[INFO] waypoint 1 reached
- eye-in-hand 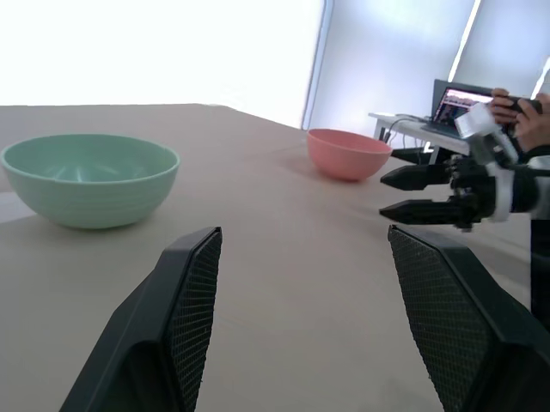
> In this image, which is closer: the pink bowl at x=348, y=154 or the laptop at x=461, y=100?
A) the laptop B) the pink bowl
B) the pink bowl
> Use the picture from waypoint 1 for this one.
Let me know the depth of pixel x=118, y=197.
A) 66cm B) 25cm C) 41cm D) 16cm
B) 25cm
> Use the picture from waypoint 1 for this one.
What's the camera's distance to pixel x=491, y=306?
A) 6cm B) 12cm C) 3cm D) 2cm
A) 6cm
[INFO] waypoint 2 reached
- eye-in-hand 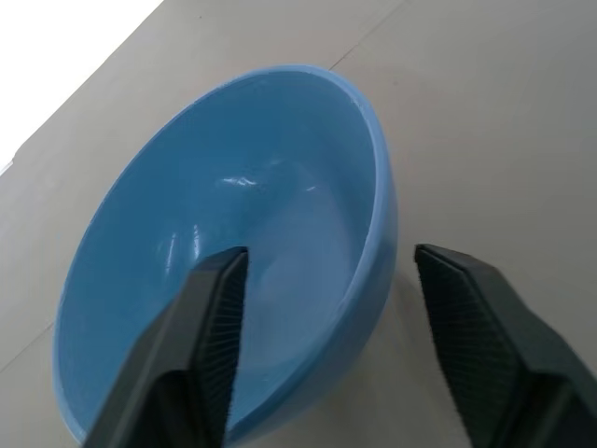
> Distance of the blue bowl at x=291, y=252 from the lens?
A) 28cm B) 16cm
B) 16cm
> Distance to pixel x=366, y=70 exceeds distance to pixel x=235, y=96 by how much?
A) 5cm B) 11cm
A) 5cm
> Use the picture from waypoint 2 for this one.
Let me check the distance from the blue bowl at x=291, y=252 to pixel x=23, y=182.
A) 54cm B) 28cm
A) 54cm
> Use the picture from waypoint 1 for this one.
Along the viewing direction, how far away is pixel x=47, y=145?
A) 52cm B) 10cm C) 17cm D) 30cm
D) 30cm
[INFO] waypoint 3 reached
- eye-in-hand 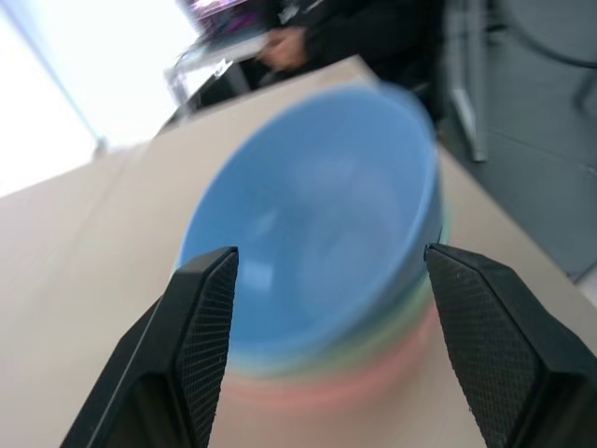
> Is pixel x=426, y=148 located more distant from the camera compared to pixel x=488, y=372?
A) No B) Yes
B) Yes
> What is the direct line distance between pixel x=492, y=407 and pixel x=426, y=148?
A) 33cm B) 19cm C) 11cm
C) 11cm
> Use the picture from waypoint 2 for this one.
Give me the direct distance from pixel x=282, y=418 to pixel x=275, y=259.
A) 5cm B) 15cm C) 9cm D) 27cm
C) 9cm
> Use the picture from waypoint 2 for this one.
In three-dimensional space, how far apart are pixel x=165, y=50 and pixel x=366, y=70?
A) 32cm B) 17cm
A) 32cm
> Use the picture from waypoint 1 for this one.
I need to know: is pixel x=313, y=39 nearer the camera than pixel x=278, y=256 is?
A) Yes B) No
B) No
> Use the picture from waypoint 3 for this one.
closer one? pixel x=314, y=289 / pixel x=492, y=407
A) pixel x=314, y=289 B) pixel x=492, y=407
B) pixel x=492, y=407
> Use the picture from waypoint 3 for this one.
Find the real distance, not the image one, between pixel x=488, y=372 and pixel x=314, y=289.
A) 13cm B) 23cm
A) 13cm
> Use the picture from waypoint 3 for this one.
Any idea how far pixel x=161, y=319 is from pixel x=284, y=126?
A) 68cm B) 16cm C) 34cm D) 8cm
B) 16cm
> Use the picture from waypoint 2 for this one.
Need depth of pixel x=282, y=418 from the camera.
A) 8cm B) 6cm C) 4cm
A) 8cm
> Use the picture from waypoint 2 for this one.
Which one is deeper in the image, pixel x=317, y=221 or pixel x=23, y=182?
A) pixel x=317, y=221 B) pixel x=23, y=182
B) pixel x=23, y=182
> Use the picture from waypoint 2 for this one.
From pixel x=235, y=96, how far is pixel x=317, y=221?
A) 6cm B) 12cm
A) 6cm
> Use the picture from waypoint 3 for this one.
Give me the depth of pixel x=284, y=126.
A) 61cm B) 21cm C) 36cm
B) 21cm
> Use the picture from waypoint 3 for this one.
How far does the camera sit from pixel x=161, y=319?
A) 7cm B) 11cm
A) 7cm
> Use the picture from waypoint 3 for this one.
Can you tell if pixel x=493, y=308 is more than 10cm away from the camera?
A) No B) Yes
A) No
